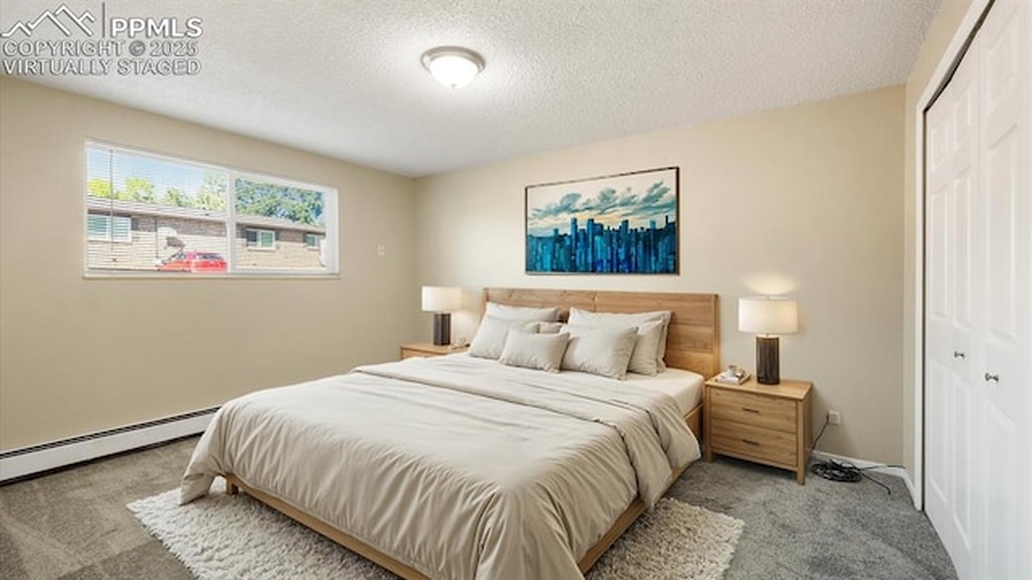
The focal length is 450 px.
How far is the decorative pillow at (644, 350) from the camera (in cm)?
326.8
